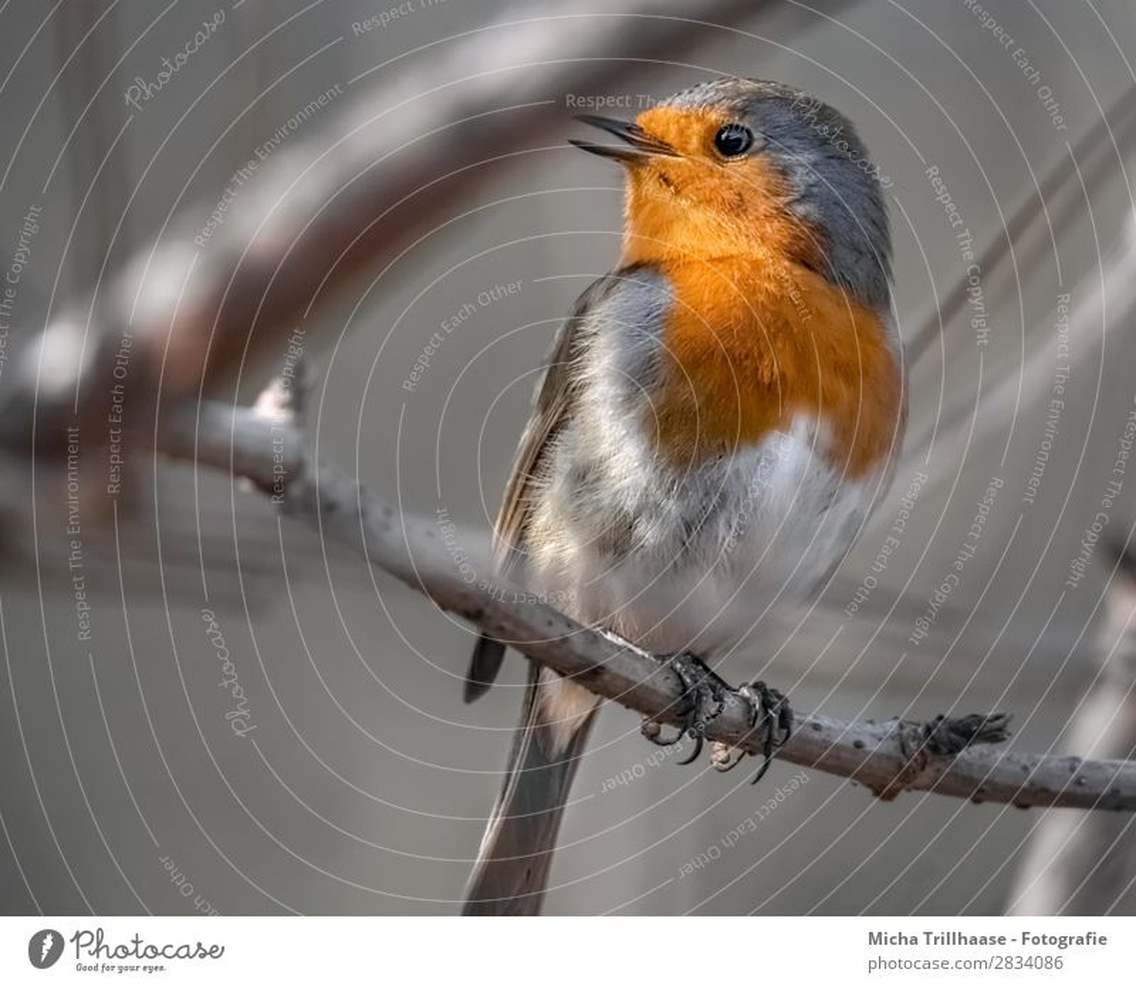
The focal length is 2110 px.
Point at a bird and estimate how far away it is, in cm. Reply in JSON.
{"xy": [696, 425], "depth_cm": 31.2}
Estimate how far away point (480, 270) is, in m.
0.315
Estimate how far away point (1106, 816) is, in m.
0.327
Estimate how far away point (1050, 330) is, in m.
0.338
